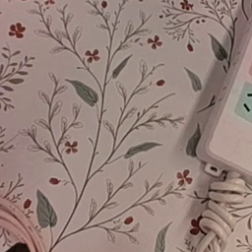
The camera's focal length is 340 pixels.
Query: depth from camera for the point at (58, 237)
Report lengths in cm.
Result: 27.4 cm
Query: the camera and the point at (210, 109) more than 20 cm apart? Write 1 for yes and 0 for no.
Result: 1
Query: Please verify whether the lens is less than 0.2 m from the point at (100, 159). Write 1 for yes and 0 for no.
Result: 0
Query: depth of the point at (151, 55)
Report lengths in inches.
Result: 12.4 in
